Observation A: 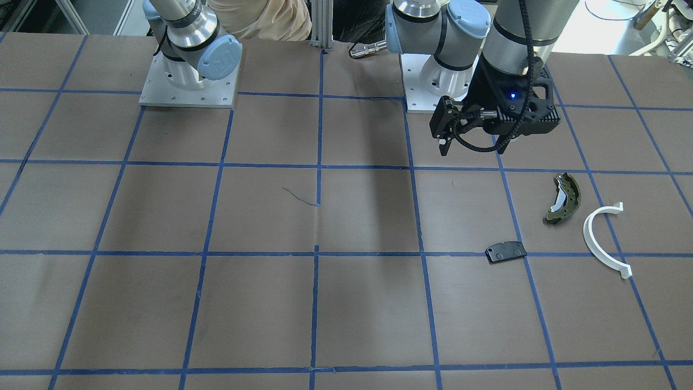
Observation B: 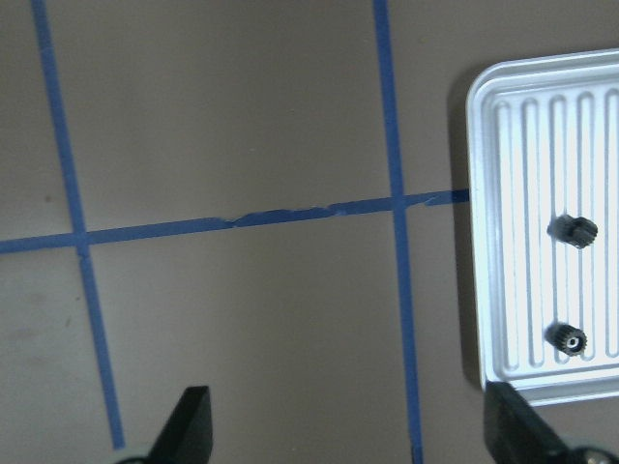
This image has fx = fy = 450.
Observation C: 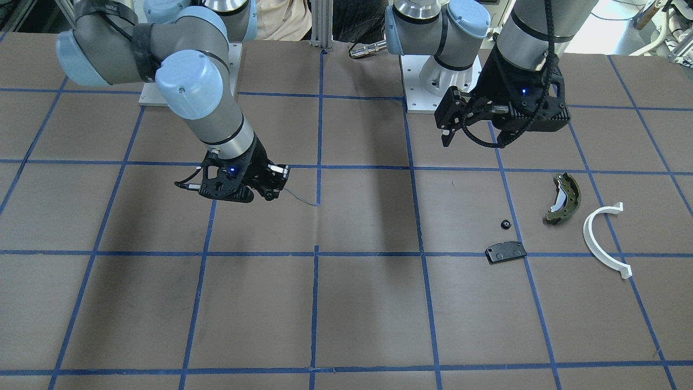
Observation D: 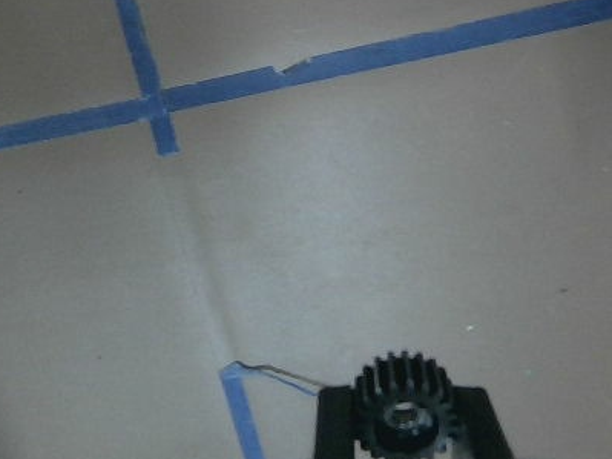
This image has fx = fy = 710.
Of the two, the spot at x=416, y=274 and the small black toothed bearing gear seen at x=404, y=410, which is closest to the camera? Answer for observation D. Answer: Of the spot at x=416, y=274 and the small black toothed bearing gear seen at x=404, y=410, the one in front from the camera's view is the small black toothed bearing gear seen at x=404, y=410.
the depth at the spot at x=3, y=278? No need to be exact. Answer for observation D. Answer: The distance from the camera to the spot at x=3, y=278 comes out to 351mm.
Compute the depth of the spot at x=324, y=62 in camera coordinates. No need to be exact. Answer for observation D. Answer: The camera depth at the spot at x=324, y=62 is 284mm.
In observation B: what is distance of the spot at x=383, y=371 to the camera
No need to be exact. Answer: The depth of the spot at x=383, y=371 is 359mm.
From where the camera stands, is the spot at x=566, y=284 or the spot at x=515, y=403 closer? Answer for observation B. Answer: Of the spot at x=566, y=284 and the spot at x=515, y=403, the lower depth value goes to the spot at x=515, y=403.
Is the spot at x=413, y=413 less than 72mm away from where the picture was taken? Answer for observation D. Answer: No.
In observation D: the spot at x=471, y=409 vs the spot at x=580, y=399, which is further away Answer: Between the spot at x=471, y=409 and the spot at x=580, y=399, the more distant from the lens is the spot at x=580, y=399.
